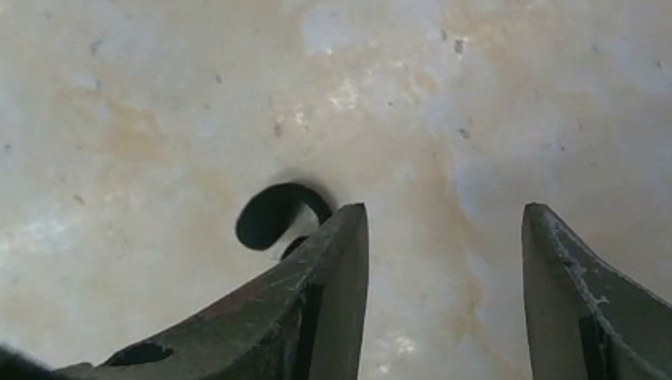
depth check: the surface at 464,88 beyond the surface at 215,105? Answer yes or no. no
depth check: the surface at 141,316 beyond the surface at 481,241? Answer yes or no. yes
Looking at this photo, what's the depth of the surface at 186,98? A rough figure will do. 206 mm
